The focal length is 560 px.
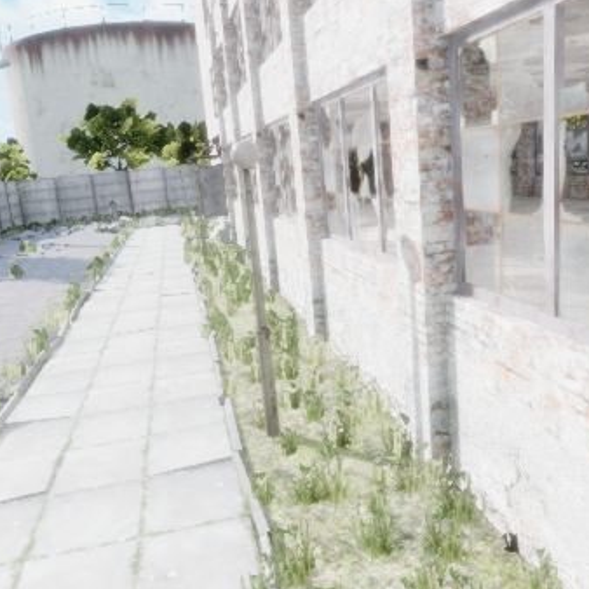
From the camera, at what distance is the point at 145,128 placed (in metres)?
49.3

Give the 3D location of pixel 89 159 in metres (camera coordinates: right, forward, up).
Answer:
(-17.75, 47.16, 11.77)

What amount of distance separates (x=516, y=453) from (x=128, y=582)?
3.25 meters

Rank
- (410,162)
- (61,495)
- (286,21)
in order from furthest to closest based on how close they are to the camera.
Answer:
(286,21) > (61,495) > (410,162)

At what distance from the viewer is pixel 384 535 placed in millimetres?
4633

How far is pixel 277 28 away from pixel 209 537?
1862cm

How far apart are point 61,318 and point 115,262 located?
30.0 feet

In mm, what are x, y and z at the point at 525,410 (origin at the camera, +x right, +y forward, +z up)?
(1686, 4188, -836)

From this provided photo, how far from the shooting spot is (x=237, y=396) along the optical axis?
8.01 meters

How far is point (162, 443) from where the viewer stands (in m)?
6.79

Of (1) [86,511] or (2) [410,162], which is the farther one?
(1) [86,511]

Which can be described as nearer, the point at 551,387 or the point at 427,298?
the point at 551,387

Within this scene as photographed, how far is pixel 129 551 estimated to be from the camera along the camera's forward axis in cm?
495

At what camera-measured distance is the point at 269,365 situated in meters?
6.57

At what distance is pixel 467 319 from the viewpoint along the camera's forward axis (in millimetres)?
4827

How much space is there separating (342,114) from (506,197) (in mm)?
14432

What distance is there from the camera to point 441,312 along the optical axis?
520 centimetres

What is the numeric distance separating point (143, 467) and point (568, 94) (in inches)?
654

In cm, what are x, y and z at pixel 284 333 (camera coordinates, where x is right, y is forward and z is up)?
(-18, 974, -65)

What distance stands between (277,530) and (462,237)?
2.89 meters

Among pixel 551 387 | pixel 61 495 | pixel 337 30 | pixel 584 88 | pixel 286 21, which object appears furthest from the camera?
pixel 584 88

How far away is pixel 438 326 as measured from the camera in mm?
5230
